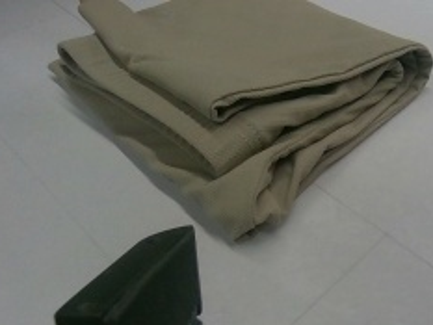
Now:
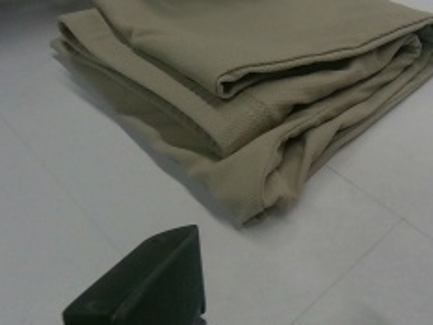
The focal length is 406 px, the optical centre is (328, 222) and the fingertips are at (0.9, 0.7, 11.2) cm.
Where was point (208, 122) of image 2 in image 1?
[202, 144]
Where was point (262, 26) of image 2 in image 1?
[253, 52]
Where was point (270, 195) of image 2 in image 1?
[261, 213]
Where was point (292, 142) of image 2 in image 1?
[282, 162]
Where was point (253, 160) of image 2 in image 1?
[245, 180]
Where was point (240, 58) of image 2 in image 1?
[233, 84]
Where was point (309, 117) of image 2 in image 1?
[298, 139]
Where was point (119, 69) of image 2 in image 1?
[117, 92]
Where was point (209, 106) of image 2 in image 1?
[203, 129]
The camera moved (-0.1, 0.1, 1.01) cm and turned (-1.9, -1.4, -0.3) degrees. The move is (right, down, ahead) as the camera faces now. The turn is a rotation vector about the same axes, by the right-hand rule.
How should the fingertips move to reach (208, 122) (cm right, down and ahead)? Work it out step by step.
Match in image 1: (202, 144)
Lens distortion: small
Without the rotation = (202, 144) rotated by (1.9, 1.4, 0.3) degrees = (212, 130)
Shift in y = 130 - 122 = 8 px, too small to triangulate
Estimated depth ≈ 16.3 cm
Right of the camera = (x - centre x) · depth / focal length = (208 - 328) · 16.3 / 406 = -4.8 cm
Down from the camera = (y - centre y) · depth / focal length = (122 - 222) · 16.3 / 406 = -4.0 cm
Offset = (right, down, depth) - fingertips = (-4.8, -4.0, 16.3) - (0.9, 0.7, 11.2) = (-5.7, -4.7, 5.1) cm
Between the fingers? no
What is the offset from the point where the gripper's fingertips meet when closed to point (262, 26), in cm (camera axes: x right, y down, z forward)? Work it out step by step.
Match in image 1: (253, 52)
Lens distortion: small
Without the rotation = (253, 52) rotated by (1.9, 1.4, 0.3) degrees = (263, 36)
Shift in y = 36 - 26 = 10 px
Pixels from centre = 36 - 222 = -186 px
Depth = (focal length · move down - pixels from centre · move ahead) / shift = (406 · 0.1 - (-186) · 1.01) / 10 = (40.6 - (-187.86)) / 10 = 228.46 / 10 = 22.8 cm
Right of the camera = (x - centre x) · depth / focal length = (262 - 328) · 22.8 / 406 = -3.7 cm
Down from the camera = (y - centre y) · depth / focal length = (26 - 222) · 22.8 / 406 = -11.0 cm
Offset = (right, down, depth) - fingertips = (-3.7, -11.0, 22.8) - (0.9, 0.7, 11.2) = (-4.6, -11.7, 11.6) cm
Between the fingers? no
